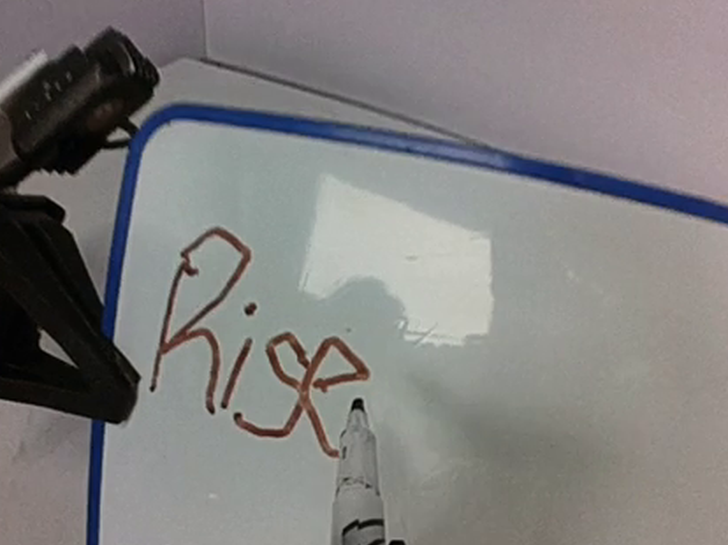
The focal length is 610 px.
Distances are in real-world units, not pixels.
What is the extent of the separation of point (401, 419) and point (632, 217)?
8.8cm

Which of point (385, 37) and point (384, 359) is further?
point (385, 37)

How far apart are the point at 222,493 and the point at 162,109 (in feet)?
0.425

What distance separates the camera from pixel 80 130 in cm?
19.2

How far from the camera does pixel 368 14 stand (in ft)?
2.149

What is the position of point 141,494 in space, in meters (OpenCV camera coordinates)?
(-0.081, 0.081, 0.200)

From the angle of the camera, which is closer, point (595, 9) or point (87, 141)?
point (87, 141)

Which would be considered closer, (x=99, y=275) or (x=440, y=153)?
(x=440, y=153)

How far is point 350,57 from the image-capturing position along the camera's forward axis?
0.700m

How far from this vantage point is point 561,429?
0.541ft

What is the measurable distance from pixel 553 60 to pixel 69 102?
49.7 centimetres

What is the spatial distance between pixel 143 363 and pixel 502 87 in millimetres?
518

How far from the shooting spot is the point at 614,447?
0.161 meters

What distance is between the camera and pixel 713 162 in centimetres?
50.9

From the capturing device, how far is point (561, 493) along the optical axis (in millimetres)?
166

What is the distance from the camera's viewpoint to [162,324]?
19.3 centimetres

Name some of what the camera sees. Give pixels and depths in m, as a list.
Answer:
- white marker (357, 519): 0.101 m

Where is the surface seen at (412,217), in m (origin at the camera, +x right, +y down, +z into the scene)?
(0.014, -0.016, 0.171)
